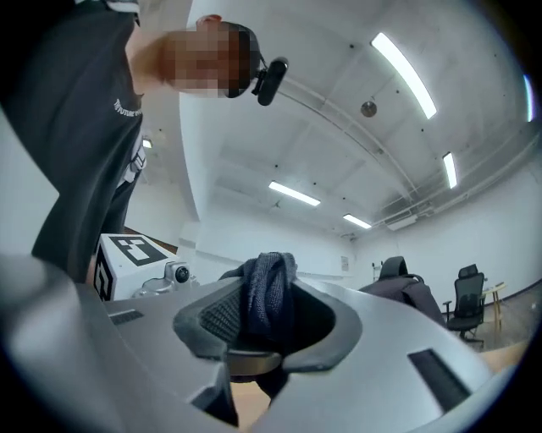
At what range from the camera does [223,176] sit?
3.16 metres

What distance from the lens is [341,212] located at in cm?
376.5

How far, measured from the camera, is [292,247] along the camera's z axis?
375.3cm

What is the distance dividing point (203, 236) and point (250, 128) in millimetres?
2694

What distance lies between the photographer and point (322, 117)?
1.69 meters

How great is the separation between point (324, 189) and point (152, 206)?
15.254 feet

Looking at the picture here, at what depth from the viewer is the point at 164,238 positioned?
267.0 centimetres

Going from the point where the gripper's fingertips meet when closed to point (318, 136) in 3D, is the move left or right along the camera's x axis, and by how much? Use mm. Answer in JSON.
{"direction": "right", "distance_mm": 940}

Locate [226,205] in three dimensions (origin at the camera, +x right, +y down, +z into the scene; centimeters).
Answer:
(-119.5, -24.4, 350.6)

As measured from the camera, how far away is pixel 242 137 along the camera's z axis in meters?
2.31

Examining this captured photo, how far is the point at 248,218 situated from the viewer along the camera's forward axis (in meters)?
3.61

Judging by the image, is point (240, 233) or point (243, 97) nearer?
point (243, 97)

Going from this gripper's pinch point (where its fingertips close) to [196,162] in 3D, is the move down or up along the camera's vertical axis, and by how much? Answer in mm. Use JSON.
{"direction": "up", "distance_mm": 802}

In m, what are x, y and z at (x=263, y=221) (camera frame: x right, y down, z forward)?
(-0.150, 0.194, 3.738)

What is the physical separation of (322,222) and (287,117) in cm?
341.1

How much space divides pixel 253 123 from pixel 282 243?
307.9 centimetres

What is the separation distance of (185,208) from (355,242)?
20.483 ft

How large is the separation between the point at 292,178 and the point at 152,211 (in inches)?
149.02

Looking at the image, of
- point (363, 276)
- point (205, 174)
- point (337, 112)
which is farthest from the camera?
point (363, 276)

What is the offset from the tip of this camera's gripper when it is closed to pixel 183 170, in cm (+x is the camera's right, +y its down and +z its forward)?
(-108.4, -61.8, 130.4)

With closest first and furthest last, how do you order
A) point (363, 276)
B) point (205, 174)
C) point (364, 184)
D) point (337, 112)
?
point (337, 112), point (205, 174), point (364, 184), point (363, 276)

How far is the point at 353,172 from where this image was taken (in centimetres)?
254.5

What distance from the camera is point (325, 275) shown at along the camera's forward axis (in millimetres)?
3797

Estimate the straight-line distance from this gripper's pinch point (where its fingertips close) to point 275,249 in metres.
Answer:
3.59

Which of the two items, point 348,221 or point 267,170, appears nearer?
point 267,170

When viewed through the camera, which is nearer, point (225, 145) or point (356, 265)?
point (225, 145)

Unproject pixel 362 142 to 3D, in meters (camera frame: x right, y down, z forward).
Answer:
(1.755, -1.361, 1.908)
